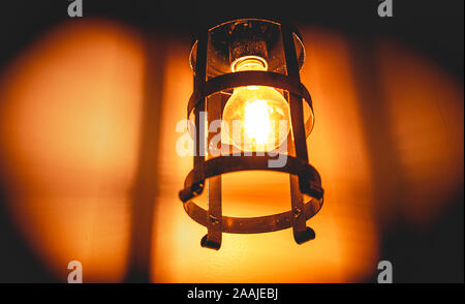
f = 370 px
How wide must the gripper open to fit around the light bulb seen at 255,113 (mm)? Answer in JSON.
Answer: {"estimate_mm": 59}
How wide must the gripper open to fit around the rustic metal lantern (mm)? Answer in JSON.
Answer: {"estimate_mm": 106}
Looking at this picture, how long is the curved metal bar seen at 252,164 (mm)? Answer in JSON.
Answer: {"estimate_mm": 98}
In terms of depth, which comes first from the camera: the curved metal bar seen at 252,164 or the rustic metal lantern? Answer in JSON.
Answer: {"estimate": "curved metal bar"}
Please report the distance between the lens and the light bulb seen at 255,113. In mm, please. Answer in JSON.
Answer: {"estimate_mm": 329}
